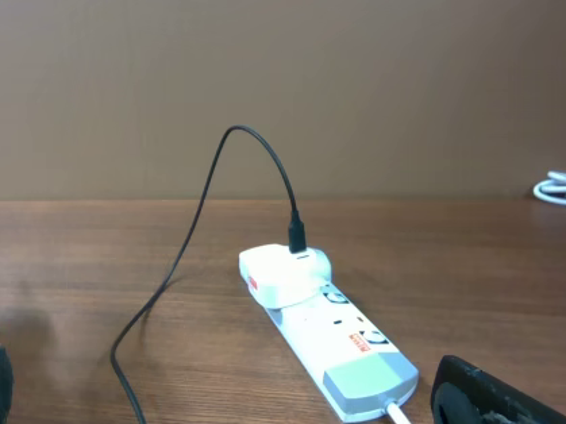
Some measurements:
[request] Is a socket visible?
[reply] yes
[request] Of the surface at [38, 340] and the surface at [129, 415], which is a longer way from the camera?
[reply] The surface at [38, 340], it's more distant.
